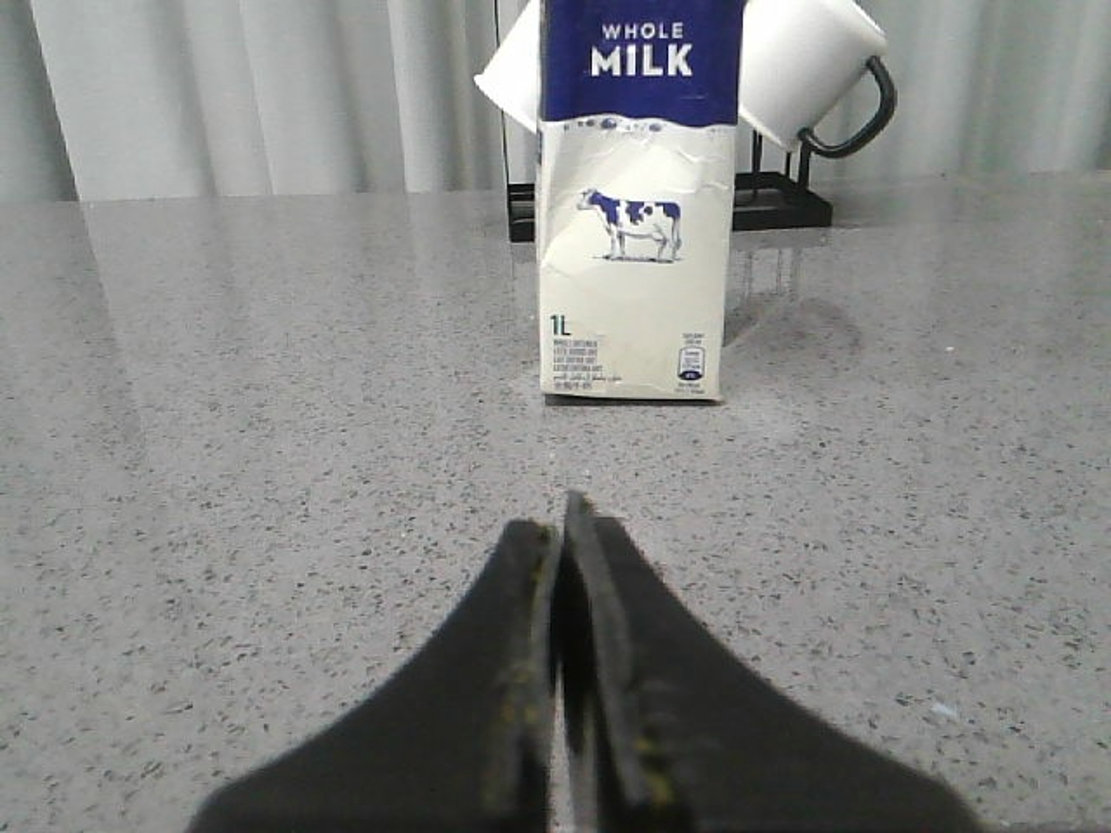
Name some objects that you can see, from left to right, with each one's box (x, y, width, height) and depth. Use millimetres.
white mug: [474, 0, 66, 134], 526 mm
black dish rack: [505, 132, 327, 111], 630 mm
milk carton: [536, 0, 207, 399], 301 mm
white mug: [740, 0, 156, 158], 517 mm

